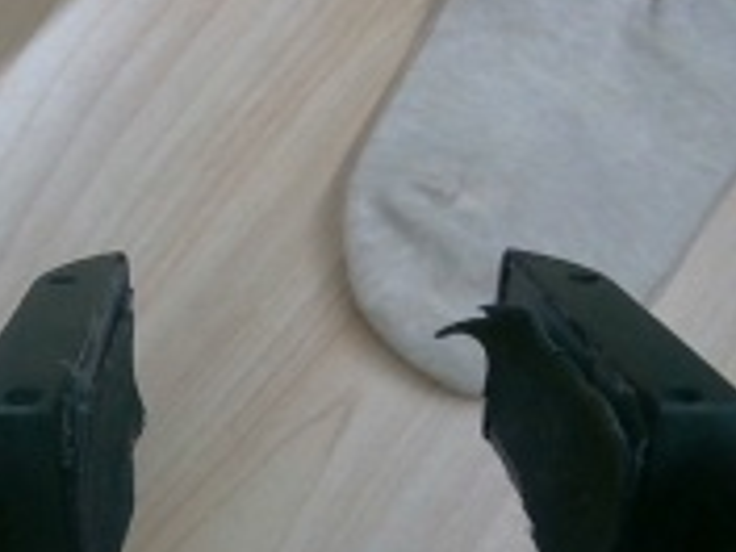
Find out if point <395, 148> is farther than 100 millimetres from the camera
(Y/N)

Y.

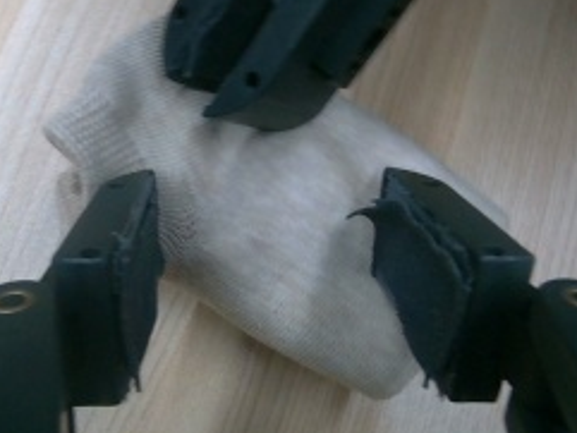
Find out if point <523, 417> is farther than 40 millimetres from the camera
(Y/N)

Y.

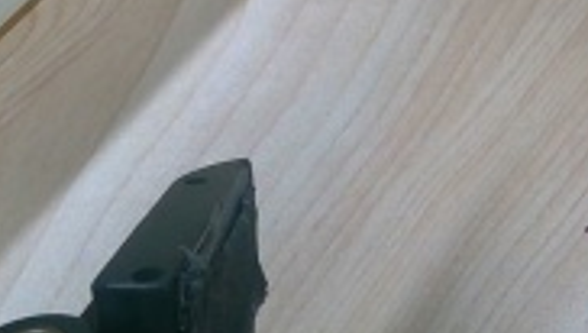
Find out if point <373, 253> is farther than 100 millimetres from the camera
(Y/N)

Y.

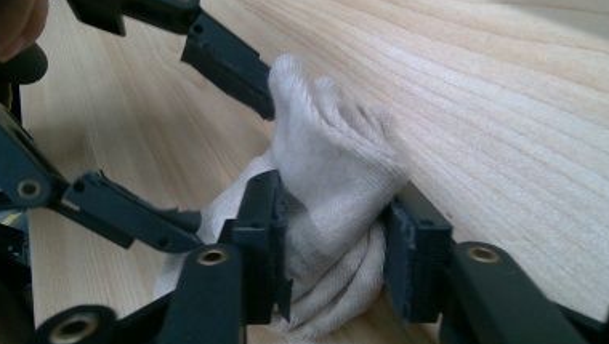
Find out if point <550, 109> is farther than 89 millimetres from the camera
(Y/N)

Y.

